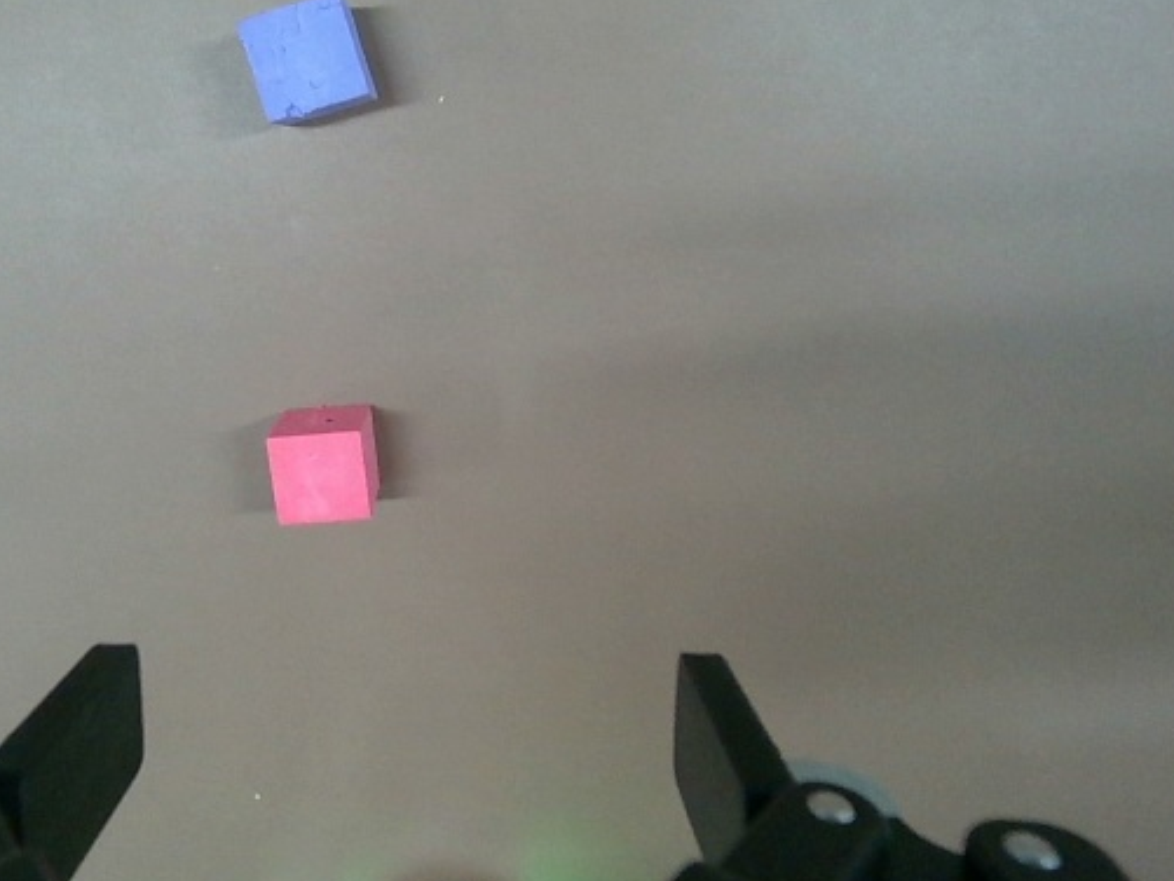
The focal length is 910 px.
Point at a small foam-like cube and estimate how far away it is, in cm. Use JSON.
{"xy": [310, 71], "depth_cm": 51.7}
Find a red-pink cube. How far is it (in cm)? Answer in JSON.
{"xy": [322, 446], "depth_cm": 56.7}
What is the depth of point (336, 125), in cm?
57.9
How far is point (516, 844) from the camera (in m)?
0.70
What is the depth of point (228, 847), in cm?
70.0
